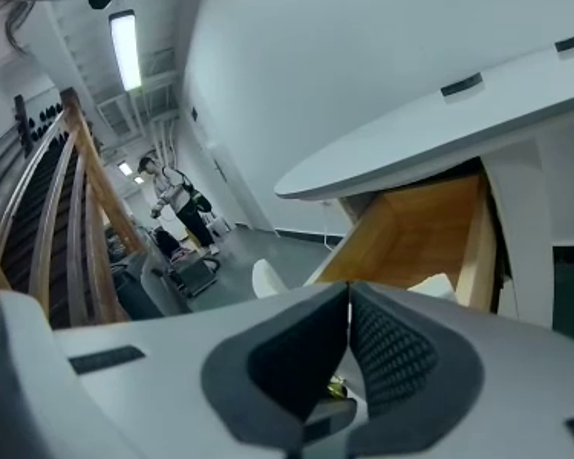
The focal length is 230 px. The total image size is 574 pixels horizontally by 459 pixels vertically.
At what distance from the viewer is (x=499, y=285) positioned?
0.250 m

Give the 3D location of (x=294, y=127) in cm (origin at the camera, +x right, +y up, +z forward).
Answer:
(2.9, 63.3, 137.5)

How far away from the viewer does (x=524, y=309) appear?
30.1 centimetres

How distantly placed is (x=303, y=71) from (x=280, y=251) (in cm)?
187.6

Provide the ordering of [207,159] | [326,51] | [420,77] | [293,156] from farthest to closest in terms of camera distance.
[207,159] > [293,156] > [326,51] > [420,77]

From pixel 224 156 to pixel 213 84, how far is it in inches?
40.84

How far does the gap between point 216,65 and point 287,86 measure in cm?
106.7

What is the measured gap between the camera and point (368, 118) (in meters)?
0.884

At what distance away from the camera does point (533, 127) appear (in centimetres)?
9.3

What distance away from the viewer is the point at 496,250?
26.2 cm

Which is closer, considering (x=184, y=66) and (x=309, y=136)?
(x=309, y=136)

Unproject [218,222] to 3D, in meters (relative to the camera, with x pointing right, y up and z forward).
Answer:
(-1.502, 0.119, 5.233)

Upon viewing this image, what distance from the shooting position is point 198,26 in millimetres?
1660

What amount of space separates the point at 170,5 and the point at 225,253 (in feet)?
10.704

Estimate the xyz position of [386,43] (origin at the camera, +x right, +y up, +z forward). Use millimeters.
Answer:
(327, 650, 590)

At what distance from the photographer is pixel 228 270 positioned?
2957mm

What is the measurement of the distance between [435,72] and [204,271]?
2767 millimetres

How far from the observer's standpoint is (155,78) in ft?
8.943

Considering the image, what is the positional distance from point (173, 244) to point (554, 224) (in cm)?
411.4

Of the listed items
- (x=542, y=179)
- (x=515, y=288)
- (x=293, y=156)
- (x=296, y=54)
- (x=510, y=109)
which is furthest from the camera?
(x=293, y=156)

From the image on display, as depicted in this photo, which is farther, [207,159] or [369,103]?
[207,159]

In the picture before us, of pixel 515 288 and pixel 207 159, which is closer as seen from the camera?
pixel 515 288

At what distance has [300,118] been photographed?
4.143 feet
